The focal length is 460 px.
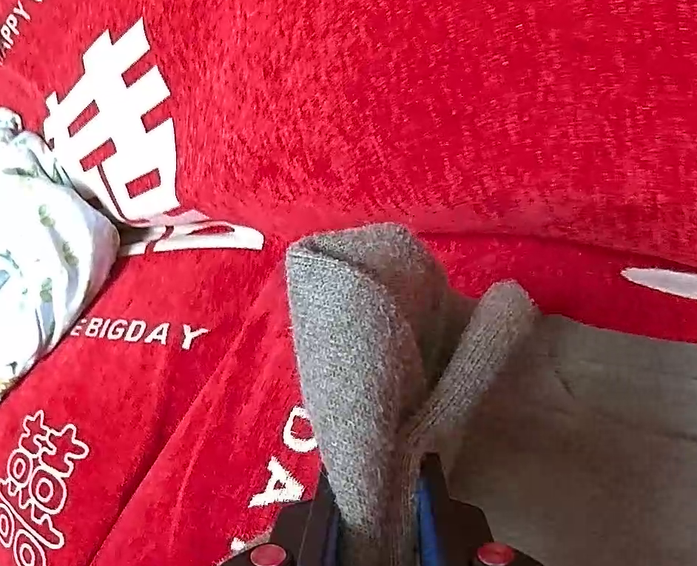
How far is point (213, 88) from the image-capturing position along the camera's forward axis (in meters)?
0.32

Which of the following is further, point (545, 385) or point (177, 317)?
point (177, 317)

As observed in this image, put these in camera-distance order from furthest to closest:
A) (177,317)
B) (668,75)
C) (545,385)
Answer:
1. (177,317)
2. (545,385)
3. (668,75)

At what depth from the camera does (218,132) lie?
1.055ft

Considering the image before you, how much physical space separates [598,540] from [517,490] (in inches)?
1.68

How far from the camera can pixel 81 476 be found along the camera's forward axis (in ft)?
1.13

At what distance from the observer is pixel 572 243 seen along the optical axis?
9.65 inches

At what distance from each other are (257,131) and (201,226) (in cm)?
28.7

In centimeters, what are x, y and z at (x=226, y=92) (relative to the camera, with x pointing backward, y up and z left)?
(-30.0, 13.9, 8.8)

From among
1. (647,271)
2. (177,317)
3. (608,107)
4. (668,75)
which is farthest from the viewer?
(177,317)

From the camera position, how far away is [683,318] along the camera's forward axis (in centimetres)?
19.6

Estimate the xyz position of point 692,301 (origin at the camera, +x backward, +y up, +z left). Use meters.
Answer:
(-0.200, -0.002, -0.189)

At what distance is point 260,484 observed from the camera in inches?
9.50

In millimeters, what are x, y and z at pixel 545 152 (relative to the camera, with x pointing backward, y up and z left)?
(-185, 61, -86)

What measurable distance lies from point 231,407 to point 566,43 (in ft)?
0.95

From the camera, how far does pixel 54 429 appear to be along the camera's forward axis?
0.40 m

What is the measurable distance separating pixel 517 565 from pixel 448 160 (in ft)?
0.62

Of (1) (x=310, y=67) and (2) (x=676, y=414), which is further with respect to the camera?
(1) (x=310, y=67)

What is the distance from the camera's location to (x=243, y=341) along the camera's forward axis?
1.157 ft

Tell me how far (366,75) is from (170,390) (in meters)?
0.31

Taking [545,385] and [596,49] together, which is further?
[545,385]

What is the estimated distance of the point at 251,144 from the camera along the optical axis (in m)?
0.29

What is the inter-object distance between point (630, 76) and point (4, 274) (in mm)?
678
